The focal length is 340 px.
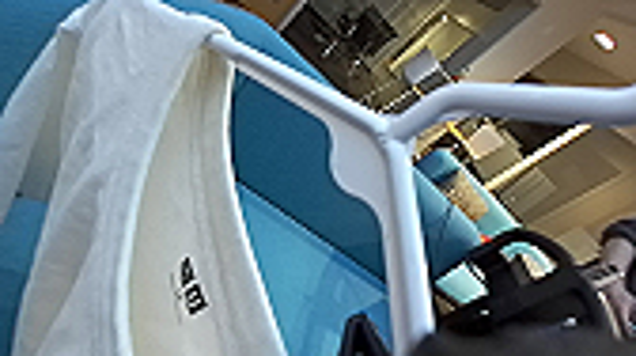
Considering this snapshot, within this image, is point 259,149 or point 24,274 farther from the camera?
point 259,149

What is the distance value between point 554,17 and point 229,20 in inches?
139.82

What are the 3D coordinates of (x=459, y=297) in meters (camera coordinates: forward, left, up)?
(1.653, -0.716, -0.538)

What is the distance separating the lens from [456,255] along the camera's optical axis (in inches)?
41.44

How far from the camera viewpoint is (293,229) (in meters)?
0.919

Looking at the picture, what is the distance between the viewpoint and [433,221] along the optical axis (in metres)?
0.994

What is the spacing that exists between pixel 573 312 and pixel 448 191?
112.7 cm

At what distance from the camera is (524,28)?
3.096m

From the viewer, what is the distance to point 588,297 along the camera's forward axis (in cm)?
65.7

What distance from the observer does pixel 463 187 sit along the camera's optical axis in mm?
1775

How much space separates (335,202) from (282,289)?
0.952 ft

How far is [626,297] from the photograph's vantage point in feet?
2.883

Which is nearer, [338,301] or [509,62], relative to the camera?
[338,301]

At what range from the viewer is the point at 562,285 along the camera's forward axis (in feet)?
2.294

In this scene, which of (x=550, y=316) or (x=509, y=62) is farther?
(x=509, y=62)

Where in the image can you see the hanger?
(399, 198)

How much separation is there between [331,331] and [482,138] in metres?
3.022

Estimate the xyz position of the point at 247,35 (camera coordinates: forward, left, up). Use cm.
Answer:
(69.7, 13.5, 31.2)
